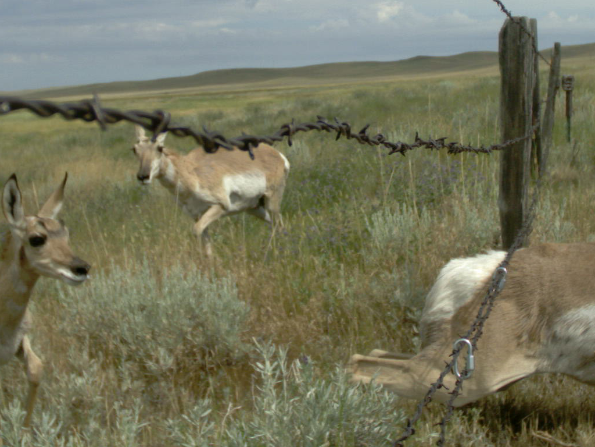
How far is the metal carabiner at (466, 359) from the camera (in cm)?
320.3
